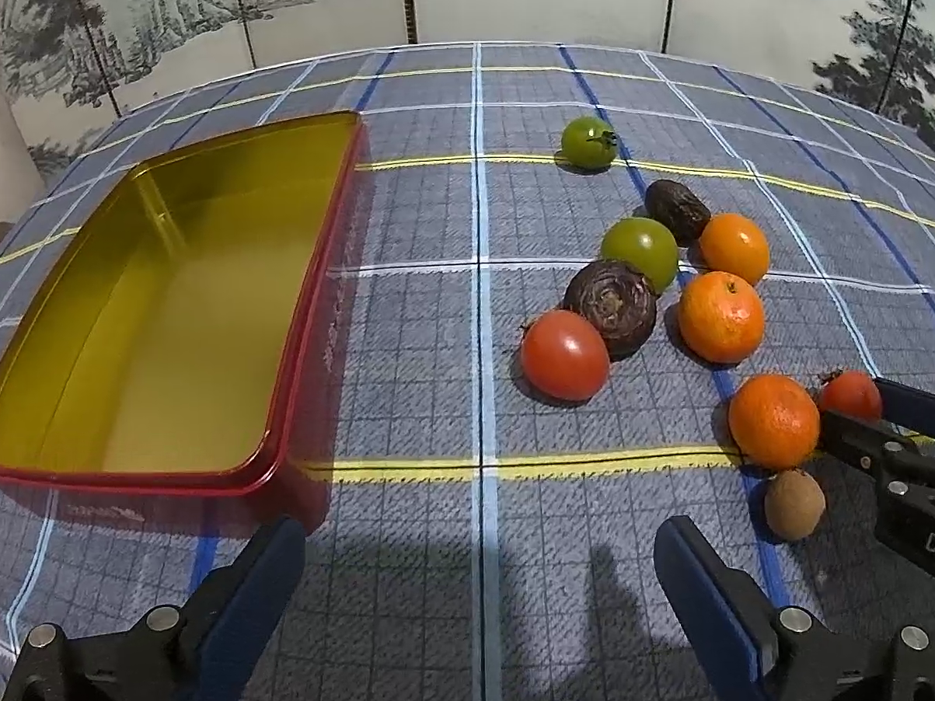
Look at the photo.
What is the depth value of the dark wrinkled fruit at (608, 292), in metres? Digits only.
0.186
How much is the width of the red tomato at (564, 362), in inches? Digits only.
1.3
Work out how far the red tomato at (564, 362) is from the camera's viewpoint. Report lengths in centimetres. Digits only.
16.6
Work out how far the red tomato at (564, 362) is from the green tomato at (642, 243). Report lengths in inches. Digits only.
2.9
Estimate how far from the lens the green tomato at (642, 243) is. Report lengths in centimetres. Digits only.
19.4
